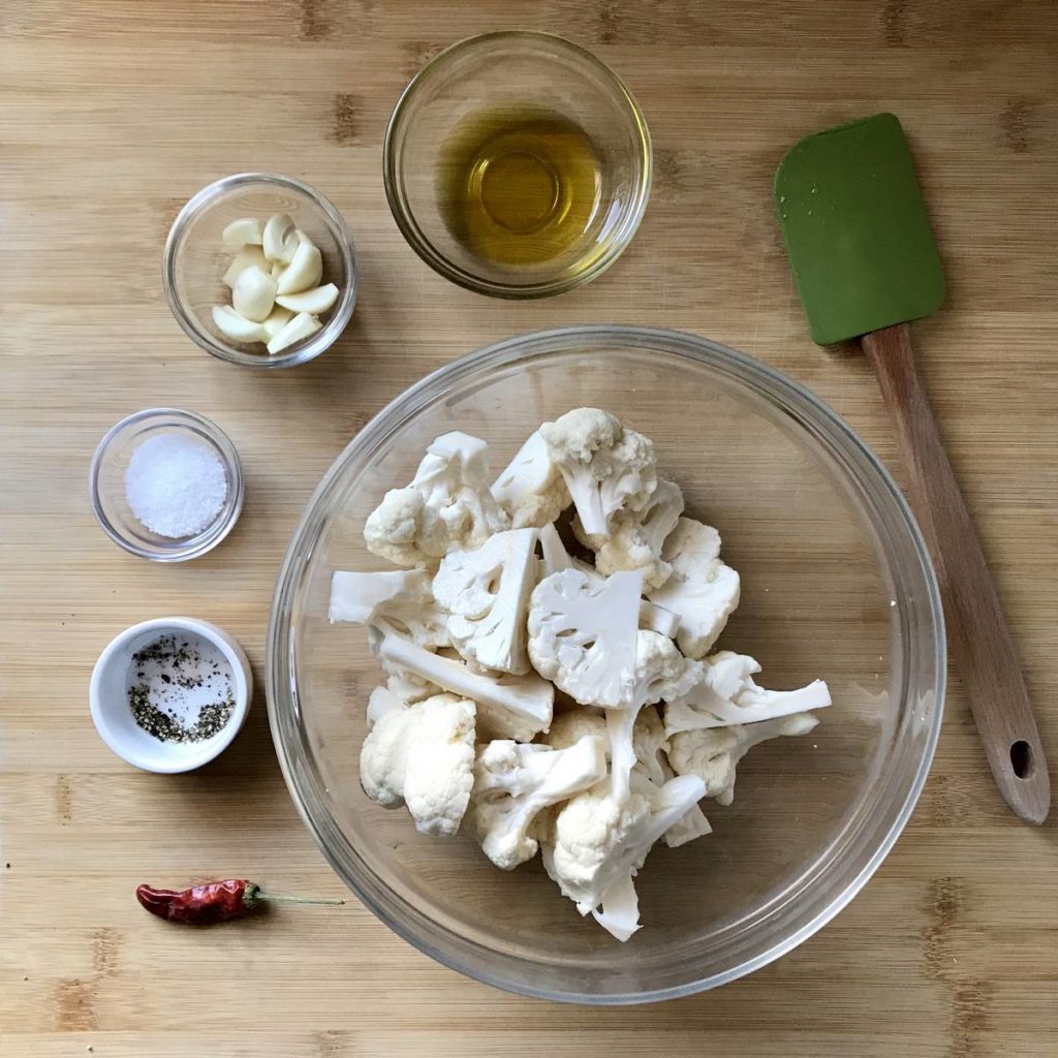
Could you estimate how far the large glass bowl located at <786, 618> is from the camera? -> 61.6 cm
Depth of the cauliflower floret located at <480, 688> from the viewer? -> 56.5 cm
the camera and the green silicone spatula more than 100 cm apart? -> no
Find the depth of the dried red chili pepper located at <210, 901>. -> 61.9 cm
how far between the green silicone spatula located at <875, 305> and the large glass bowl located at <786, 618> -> 12.6 cm
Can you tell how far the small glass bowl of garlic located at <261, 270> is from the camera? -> 62.6 cm
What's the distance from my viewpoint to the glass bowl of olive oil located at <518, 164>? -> 63.9 cm
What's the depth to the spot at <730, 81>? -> 62.4 cm
